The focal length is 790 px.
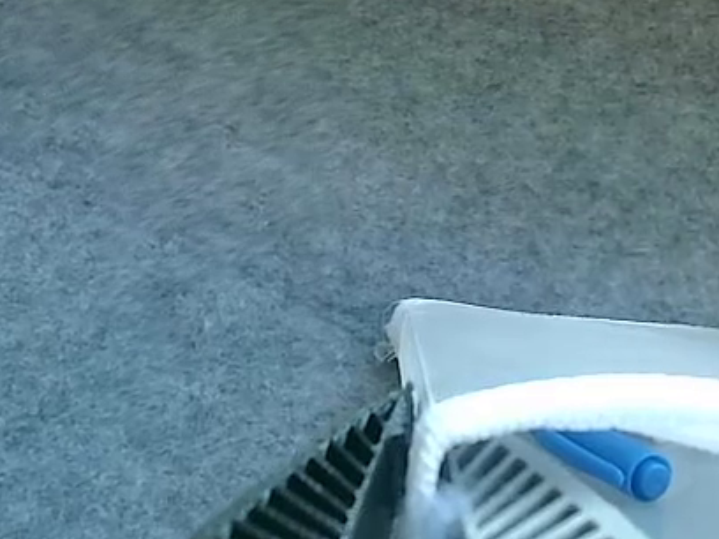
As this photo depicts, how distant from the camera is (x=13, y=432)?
28.5cm

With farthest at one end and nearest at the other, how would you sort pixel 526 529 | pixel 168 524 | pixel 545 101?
pixel 545 101
pixel 168 524
pixel 526 529

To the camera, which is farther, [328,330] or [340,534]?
[328,330]

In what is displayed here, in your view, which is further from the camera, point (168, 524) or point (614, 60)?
point (614, 60)

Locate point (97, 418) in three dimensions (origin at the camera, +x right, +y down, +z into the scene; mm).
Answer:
(-90, 52, 286)

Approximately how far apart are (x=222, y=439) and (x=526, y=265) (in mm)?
130

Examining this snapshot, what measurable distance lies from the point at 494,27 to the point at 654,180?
11.1cm

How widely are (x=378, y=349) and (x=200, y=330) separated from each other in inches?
2.61

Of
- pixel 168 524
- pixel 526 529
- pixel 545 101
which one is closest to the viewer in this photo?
pixel 526 529

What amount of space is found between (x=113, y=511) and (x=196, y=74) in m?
0.20

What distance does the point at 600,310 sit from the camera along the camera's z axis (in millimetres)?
294

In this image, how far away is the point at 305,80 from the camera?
1.197 ft

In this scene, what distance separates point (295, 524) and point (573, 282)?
0.22 m

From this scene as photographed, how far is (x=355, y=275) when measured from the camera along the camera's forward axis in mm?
309

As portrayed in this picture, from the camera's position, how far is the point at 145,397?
288 mm

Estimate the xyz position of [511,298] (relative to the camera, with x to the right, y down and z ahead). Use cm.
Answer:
(5.8, 1.1, 29.9)

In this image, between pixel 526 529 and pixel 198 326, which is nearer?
pixel 526 529

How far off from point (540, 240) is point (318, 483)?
0.717 feet

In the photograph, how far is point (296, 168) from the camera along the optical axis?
33.8cm

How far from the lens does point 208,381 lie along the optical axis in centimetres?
29.0

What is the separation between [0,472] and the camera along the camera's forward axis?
0.912 ft

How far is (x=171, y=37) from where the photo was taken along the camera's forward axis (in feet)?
1.26

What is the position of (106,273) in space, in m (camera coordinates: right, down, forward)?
(-0.096, 0.002, 0.317)
